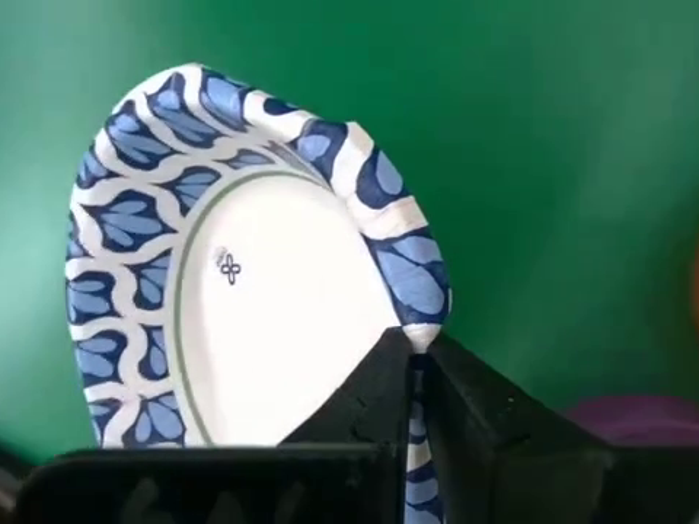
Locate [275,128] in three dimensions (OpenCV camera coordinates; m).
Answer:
(-0.018, -0.034, 0.120)

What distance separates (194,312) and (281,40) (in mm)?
145

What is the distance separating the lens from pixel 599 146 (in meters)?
0.207

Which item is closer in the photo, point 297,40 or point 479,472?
point 479,472

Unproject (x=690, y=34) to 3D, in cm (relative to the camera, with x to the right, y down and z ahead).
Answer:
(14.1, -9.4, 18.7)

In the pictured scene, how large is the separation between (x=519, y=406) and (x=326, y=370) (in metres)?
0.098

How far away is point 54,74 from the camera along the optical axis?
0.291 meters

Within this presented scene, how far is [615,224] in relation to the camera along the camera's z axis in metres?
0.211

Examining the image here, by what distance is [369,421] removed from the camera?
2.52 inches

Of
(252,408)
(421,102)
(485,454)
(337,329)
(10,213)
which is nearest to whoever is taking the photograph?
(485,454)

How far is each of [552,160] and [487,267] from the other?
0.059 metres

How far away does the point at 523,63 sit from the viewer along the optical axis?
20.8cm

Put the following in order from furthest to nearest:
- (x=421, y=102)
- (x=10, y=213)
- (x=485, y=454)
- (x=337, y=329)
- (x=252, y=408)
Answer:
(x=10, y=213), (x=421, y=102), (x=252, y=408), (x=337, y=329), (x=485, y=454)

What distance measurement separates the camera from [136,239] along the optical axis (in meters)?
0.186

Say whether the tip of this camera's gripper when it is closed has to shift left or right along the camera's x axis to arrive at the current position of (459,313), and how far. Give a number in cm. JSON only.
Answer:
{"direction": "right", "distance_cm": 4.2}

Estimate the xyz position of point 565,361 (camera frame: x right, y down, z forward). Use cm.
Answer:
(10.8, 5.0, 22.8)

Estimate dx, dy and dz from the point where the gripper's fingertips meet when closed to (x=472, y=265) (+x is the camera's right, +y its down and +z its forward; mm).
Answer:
(47, -18, 129)

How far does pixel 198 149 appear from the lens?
163 mm

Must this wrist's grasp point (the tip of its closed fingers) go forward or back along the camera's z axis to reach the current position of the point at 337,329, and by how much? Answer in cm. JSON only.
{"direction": "forward", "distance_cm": 4.5}

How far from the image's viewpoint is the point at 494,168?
0.225 meters

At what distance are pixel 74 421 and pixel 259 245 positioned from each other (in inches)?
11.34

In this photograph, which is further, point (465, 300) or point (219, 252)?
point (465, 300)

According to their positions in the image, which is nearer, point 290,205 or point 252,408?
point 290,205

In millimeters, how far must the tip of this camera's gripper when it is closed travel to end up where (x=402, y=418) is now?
43

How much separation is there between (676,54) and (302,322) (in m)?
0.189

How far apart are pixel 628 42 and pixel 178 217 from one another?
19.9 centimetres

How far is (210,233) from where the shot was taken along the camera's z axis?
18.6cm
